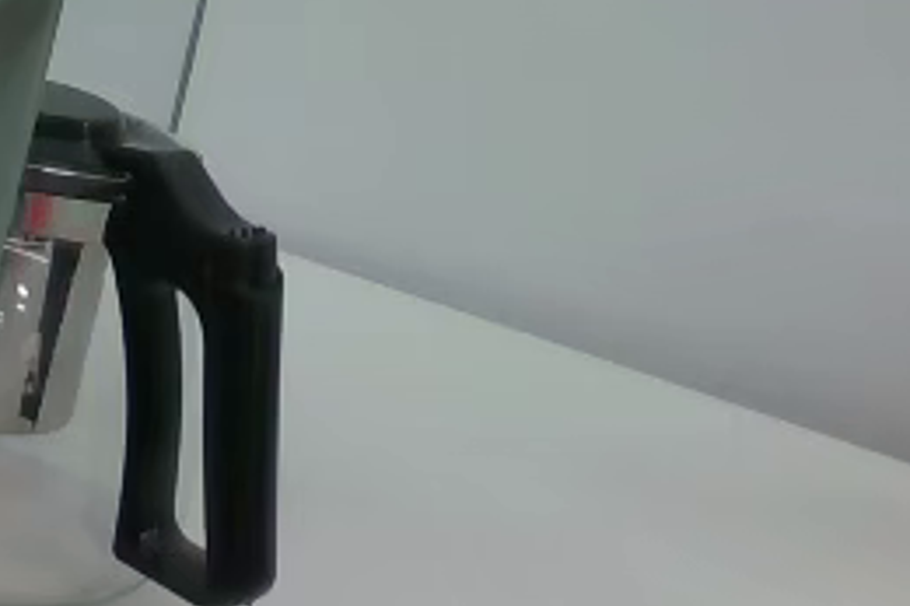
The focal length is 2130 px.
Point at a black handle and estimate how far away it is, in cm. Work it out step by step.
Pixel: (180, 243)
Edge pixels: (196, 155), (196, 604)
Size in the image = 604 − 155 = 449 px
Actual size ≈ 10.7 cm
Depth = focal length × actual size ÷ size in the image = 2130 × 10.7 ÷ 449 = 50.8 cm
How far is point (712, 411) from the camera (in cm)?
82.4
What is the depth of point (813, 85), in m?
0.85
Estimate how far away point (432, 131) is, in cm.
91.2
